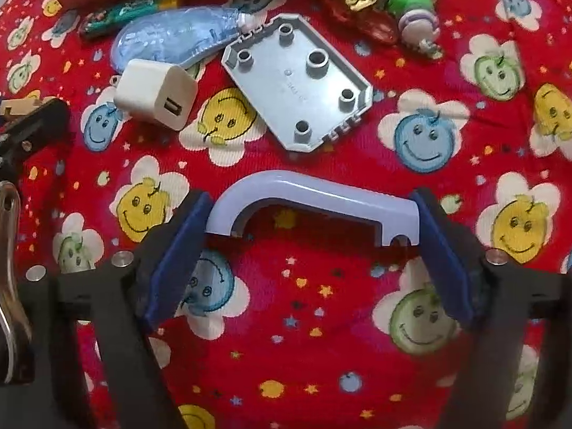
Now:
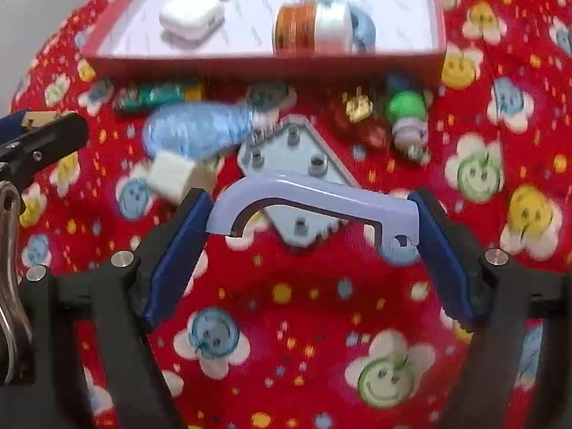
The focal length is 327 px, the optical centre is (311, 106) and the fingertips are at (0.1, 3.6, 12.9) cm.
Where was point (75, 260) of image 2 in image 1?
[37, 211]
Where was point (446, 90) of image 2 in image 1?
out of view
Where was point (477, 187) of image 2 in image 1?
[497, 86]
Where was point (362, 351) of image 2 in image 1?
[392, 284]
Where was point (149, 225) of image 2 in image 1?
[119, 154]
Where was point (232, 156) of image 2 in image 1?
[215, 59]
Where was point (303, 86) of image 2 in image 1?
out of view
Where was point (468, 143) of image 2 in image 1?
[481, 41]
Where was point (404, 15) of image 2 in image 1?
out of view
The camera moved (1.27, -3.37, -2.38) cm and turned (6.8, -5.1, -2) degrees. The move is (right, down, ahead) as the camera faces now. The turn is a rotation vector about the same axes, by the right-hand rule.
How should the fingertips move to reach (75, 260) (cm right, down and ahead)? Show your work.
Same point in image 1: (37, 211)
Lens distortion: too large to triangulate
Depth by eye ≈ 16.0 cm
Right of the camera ≈ -16.0 cm
Down from the camera ≈ 10.5 cm
Offset = (right, down, depth) - fingertips = (-16.0, 10.5, 16.0) - (0.1, 3.6, 12.9) = (-16.1, 6.9, 3.1) cm
Between the fingers? no
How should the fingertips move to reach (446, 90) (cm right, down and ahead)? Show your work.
Same point in image 1: out of view, so can't triangulate
Depth by eye ≈ 19.0 cm
Right of the camera ≈ 8.3 cm
Down from the camera ≈ -0.9 cm
Offset = (right, down, depth) - fingertips = (8.3, -0.9, 19.0) - (0.1, 3.6, 12.9) = (8.2, -4.5, 6.1) cm
Between the fingers? no
